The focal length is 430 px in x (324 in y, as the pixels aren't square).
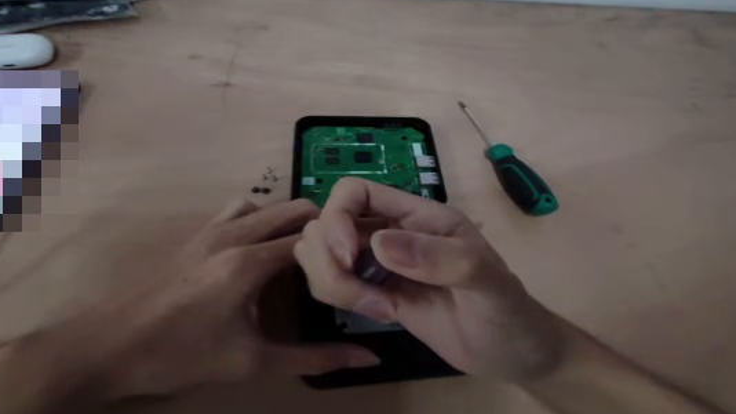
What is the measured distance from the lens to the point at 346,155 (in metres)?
0.34

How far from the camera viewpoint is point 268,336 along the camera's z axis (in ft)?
0.80

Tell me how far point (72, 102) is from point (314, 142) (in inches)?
8.32

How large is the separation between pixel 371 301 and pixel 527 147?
0.26m

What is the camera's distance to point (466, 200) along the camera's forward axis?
33.7cm

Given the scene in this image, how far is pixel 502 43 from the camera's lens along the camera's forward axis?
44.8 cm

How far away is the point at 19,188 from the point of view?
348 millimetres

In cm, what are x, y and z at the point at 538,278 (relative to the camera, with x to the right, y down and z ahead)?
(11.7, 6.3, 31.4)

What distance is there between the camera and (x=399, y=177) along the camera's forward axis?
0.33 m

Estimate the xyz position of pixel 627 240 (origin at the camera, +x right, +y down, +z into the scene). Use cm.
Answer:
(19.7, 3.2, 33.8)

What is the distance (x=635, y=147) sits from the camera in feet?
1.29

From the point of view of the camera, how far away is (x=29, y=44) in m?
0.34

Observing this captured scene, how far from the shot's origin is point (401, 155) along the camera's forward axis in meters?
0.34

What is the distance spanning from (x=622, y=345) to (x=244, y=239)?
0.818ft

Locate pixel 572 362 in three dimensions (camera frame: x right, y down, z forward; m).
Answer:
(0.086, 0.083, 0.200)

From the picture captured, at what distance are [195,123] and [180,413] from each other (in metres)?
0.25

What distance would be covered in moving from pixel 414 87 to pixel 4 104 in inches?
13.06

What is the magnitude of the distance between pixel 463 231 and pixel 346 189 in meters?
0.06
